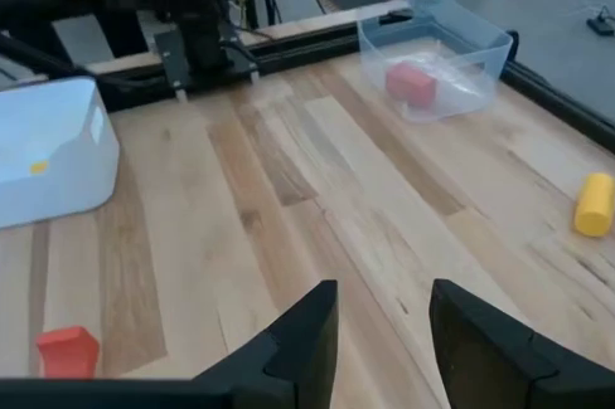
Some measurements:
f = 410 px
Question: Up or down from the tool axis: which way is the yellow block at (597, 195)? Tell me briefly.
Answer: Move the gripper down.

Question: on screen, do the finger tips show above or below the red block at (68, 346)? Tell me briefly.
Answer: In the image, the finger tips are above the red block at (68, 346).

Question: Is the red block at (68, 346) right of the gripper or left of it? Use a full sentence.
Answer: Relative to the end effector, the red block at (68, 346) falls on the left.

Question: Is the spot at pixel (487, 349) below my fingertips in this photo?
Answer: Yes.

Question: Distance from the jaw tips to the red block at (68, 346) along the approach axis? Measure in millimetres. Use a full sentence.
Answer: Along where the gripper points, the separation between its tips and the red block at (68, 346) is 144 millimetres.

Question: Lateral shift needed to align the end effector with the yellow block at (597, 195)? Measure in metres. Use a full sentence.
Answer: The side-to-side move that centers the gripper on the yellow block at (597, 195) is 0.218 metres right.

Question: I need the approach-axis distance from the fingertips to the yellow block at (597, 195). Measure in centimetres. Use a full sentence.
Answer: Measured along the approach axis, the fingertips are short of the yellow block at (597, 195) by 26.2 centimetres.

